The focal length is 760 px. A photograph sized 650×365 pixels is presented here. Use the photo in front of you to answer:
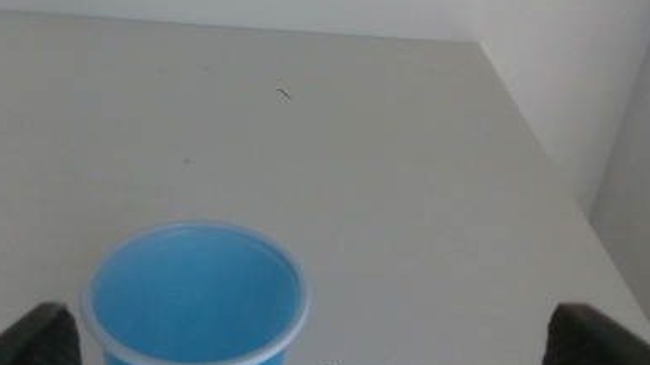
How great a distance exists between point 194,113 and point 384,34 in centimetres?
21.1

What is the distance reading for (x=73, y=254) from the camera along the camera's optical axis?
362 mm

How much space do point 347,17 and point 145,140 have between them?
237mm

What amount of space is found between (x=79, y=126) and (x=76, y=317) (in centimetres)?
17.1

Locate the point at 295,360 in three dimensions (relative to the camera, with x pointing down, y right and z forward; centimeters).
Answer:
(7.5, -1.3, 32.2)

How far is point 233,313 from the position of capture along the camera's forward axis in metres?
0.276

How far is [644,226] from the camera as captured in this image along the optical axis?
25.26 inches

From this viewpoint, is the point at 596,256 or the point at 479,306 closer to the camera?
the point at 479,306

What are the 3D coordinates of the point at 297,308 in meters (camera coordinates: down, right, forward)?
(0.039, -0.009, 0.237)

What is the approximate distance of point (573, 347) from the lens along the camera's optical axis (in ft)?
0.364

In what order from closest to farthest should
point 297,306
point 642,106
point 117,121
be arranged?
point 297,306 → point 117,121 → point 642,106

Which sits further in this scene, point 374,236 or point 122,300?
point 374,236

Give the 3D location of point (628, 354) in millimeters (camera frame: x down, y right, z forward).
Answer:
(22, 38, 101)

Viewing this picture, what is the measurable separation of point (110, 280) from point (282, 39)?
1.294 feet

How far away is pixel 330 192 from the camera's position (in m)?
0.432

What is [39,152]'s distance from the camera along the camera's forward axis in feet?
1.424

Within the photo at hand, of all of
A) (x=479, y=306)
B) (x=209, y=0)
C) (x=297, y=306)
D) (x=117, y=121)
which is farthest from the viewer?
(x=209, y=0)

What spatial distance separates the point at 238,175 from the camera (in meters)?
0.436

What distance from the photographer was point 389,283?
371 mm

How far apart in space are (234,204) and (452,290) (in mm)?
123

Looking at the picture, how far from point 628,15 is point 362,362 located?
1.449 ft

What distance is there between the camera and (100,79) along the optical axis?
0.520 meters

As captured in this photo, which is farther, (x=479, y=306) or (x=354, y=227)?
(x=354, y=227)
